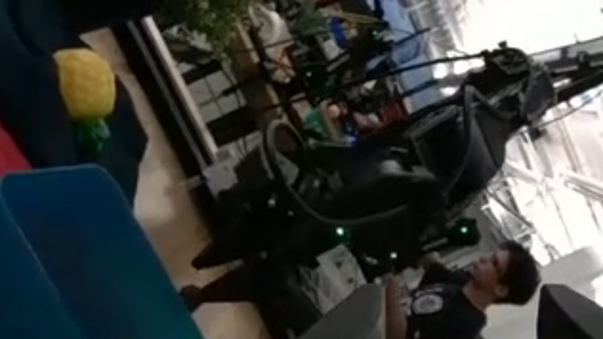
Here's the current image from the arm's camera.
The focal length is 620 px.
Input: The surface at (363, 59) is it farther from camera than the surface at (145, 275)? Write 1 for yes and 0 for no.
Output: 1
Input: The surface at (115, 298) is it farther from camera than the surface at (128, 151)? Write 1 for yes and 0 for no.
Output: 0
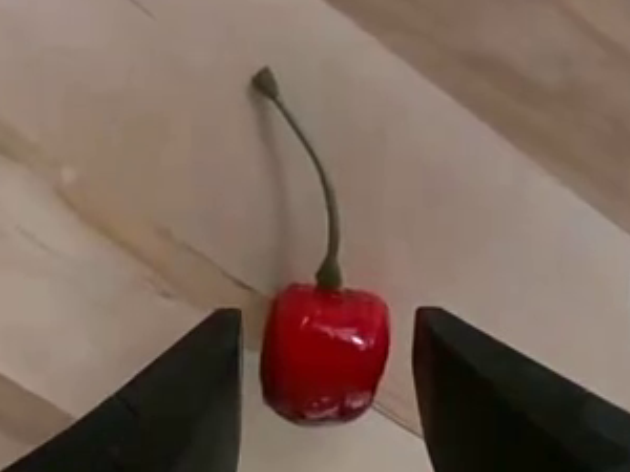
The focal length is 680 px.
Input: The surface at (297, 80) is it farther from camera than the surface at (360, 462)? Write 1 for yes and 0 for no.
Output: 0
